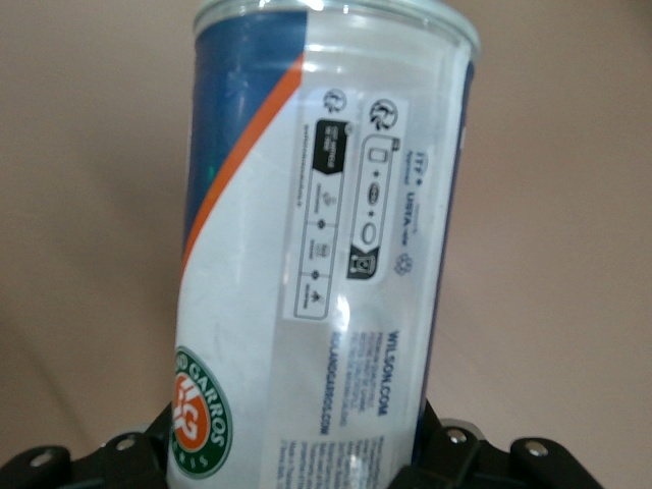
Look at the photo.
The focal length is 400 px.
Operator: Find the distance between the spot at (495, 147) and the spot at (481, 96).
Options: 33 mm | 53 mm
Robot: 33 mm
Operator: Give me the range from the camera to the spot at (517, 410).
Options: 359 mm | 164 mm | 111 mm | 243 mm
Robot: 243 mm
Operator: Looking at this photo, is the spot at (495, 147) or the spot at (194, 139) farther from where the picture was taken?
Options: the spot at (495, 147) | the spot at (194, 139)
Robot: the spot at (495, 147)
